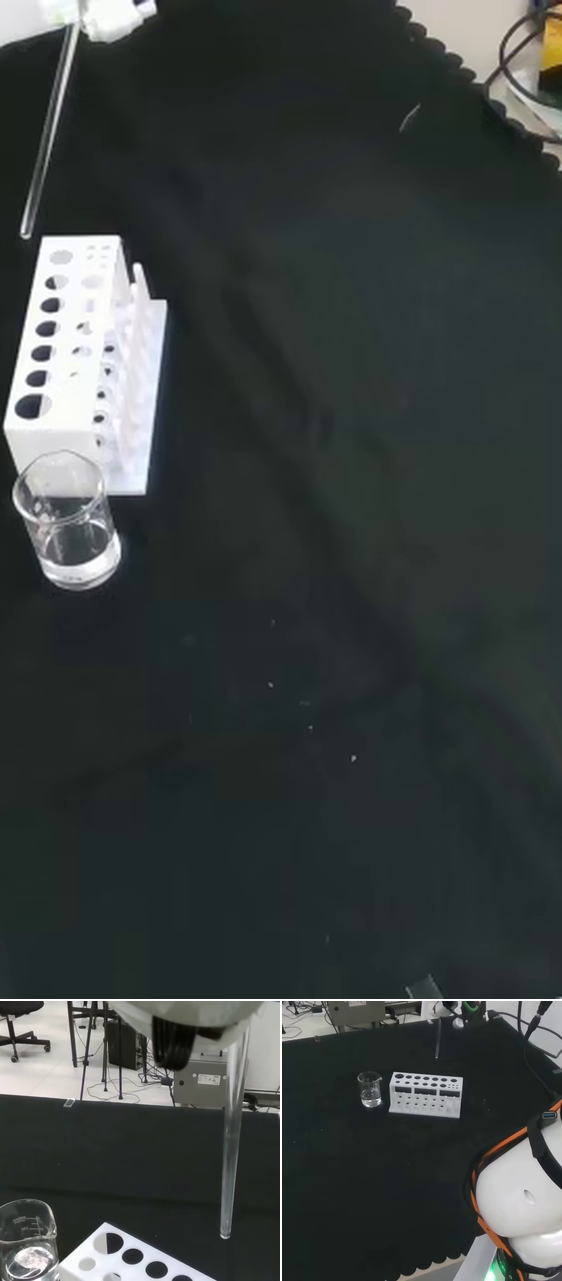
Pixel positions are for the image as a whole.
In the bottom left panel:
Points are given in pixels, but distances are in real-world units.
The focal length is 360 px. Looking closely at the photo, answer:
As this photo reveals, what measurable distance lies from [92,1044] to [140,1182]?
3.197m

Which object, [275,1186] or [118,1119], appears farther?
[118,1119]

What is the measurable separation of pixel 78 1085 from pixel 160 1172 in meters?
2.259

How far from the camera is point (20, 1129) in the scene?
2.462ft

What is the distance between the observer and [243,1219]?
52.8cm

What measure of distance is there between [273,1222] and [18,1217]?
354 millimetres

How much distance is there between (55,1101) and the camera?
2.835ft

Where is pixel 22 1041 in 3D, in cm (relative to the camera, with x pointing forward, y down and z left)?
(341.0, -92.9, 109.1)

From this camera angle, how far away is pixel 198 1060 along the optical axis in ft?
7.248

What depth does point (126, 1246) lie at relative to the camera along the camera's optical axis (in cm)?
37.5

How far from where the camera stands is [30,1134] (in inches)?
28.84

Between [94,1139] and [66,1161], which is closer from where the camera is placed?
[66,1161]

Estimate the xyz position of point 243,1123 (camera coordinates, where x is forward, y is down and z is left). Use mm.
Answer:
(785, -40, -230)

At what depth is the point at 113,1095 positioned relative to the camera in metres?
2.645

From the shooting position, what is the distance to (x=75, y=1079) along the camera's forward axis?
2.875 metres

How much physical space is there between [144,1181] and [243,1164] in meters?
0.189
